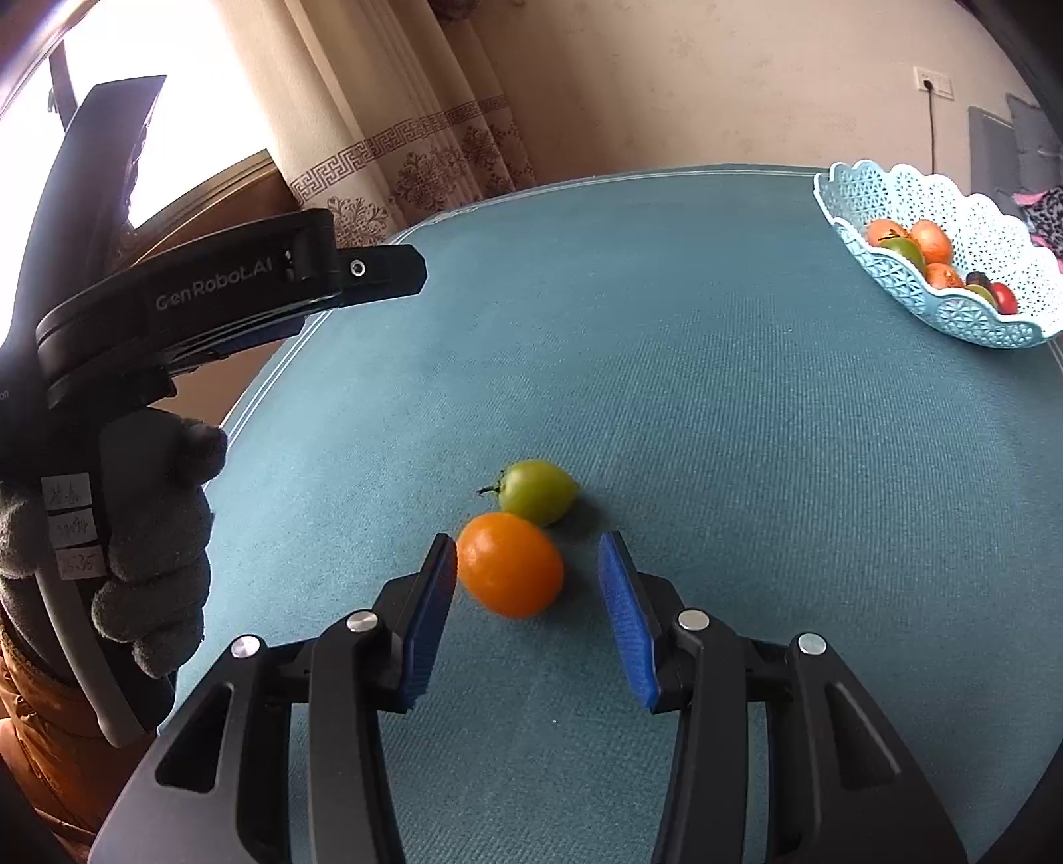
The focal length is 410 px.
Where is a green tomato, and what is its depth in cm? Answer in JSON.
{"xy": [537, 492], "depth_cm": 15.9}
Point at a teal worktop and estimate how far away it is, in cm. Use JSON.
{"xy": [731, 432], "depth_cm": 16.9}
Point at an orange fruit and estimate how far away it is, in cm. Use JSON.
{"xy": [510, 565], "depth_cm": 13.4}
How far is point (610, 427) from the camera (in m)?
0.195
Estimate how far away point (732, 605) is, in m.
0.126
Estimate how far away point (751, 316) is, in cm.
20.8
